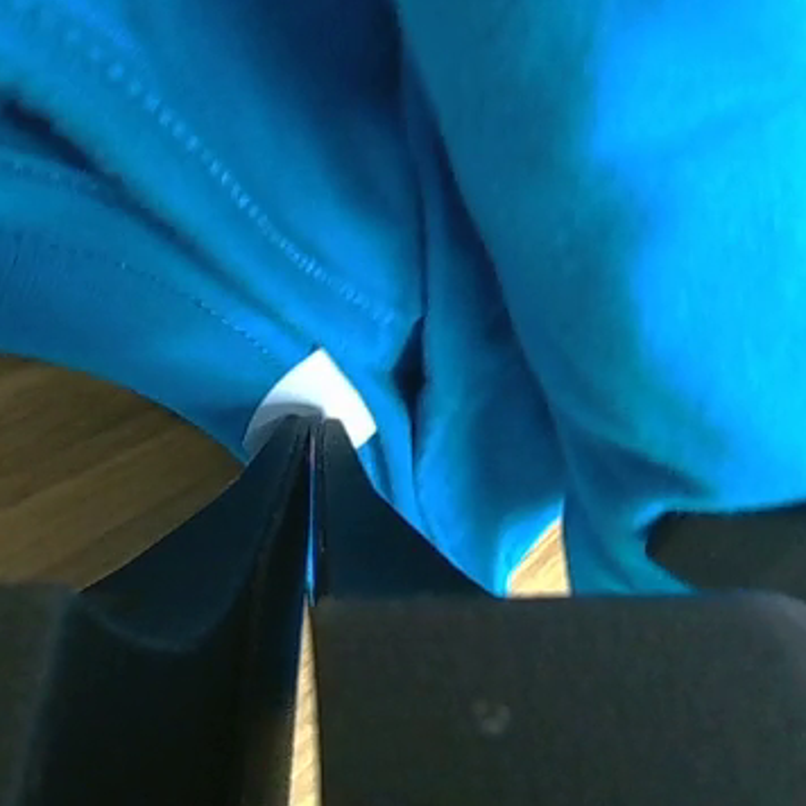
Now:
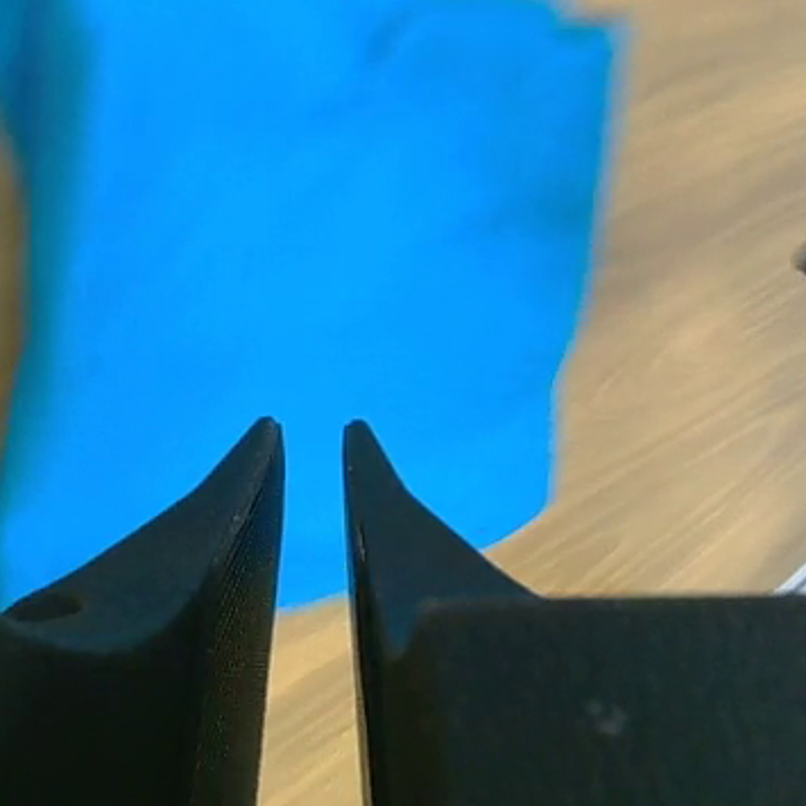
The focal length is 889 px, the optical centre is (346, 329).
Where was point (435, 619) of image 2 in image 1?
on the gripper
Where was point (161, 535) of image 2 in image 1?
on the gripper
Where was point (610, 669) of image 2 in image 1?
on the gripper
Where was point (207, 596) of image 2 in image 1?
on the gripper
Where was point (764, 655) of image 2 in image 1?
on the gripper
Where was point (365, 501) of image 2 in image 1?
on the gripper
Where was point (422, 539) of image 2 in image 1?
on the gripper
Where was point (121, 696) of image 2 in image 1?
on the gripper
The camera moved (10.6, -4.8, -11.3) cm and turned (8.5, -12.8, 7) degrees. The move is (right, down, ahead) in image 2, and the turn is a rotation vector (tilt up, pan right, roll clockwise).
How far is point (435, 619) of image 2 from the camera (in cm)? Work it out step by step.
In image 1: it moves with the camera, so can't triangulate
Depth by eye ≈ 3.5 cm
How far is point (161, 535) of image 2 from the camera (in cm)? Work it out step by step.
In image 1: it moves with the camera, so can't triangulate
Depth by eye ≈ 9.3 cm
